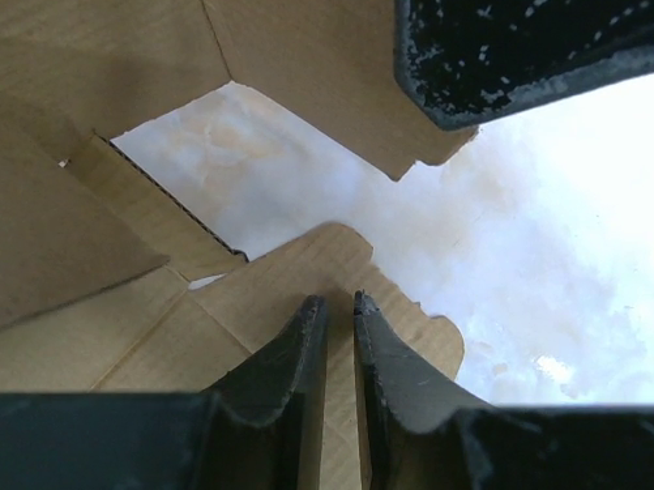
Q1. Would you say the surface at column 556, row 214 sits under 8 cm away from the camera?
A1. no

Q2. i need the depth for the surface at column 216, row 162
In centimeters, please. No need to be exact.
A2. Roughly 16 cm from the viewpoint.

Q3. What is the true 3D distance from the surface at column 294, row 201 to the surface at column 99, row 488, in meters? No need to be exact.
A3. About 0.13 m, straight-line.

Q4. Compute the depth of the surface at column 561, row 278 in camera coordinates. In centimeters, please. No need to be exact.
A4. Approximately 16 cm.

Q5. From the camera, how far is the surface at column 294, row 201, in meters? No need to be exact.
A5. About 0.16 m.

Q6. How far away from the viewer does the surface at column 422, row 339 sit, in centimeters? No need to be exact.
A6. 16 cm or so.

